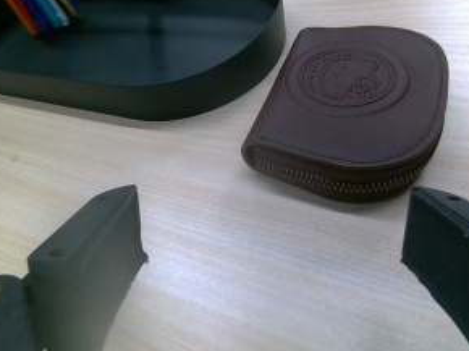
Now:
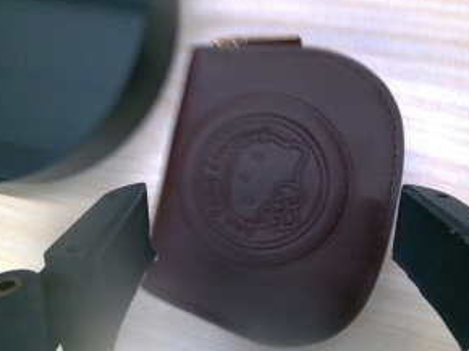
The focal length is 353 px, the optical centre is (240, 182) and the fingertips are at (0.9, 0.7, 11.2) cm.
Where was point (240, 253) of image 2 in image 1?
[330, 109]
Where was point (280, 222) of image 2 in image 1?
[361, 95]
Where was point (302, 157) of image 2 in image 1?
[374, 65]
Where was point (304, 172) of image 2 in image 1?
[377, 72]
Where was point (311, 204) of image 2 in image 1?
[383, 87]
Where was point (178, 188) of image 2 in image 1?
[286, 82]
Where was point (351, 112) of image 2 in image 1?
[410, 48]
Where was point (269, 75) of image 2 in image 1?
[351, 34]
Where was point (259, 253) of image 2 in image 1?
[344, 109]
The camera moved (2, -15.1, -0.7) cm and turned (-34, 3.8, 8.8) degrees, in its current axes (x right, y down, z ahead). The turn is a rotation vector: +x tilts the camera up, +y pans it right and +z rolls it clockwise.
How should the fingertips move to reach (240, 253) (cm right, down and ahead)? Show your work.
In image 1: (330, 109)
Lens distortion: small
With the camera's turn undone = (330, 109) rotated by (34, -3.8, -8.8) degrees = (299, -194)
Shift in y = -194 − 253 = -447 px
Pixels from centre = -194 − 182 = -376 px
Depth = (focal length × move down − pixels from centre × move ahead) / shift = (353 × (-15.1) − (-376) × (-0.7)) / (-447) = (-5330.3 − 263.2) / (-447) = -5593.5 / (-447) = 12.5 cm
Right of the camera = (x − centre x) × depth / focal length = (240 − 240) × 12.5 / 353 = 0.0 cm
Down from the camera = (y − centre y) × depth / focal length = (253 − 182) × 12.5 / 353 = 2.5 cm
Offset = (right, down, depth) − fingertips = (0.0, 2.5, 12.5) − (0.9, 0.7, 11.2) = (-0.9, 1.8, 1.3) cm
Between the fingers? no
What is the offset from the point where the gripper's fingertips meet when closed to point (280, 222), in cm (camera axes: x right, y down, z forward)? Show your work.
In image 1: (361, 95)
Lens distortion: small
With the camera's turn undone = (361, 95) rotated by (34, -3.8, -8.8) degrees = (342, -229)
Shift in y = -229 − 222 = -451 px
Pixels from centre = -229 − 182 = -411 px
Depth = (focal length × move down − pixels from centre × move ahead) / shift = (353 × (-15.1) − (-411) × (-0.7)) / (-451) = (-5330.3 − 287.7) / (-451) = -5618 / (-451) = 12.5 cm
Right of the camera = (x − centre x) × depth / focal length = (280 − 240) × 12.5 / 353 = 1.4 cm
Down from the camera = (y − centre y) × depth / focal length = (222 − 182) × 12.5 / 353 = 1.4 cm
Offset = (right, down, depth) − fingertips = (1.4, 1.4, 12.5) − (0.9, 0.7, 11.2) = (0.5, 0.7, 1.3) cm
Between the fingers? maybe
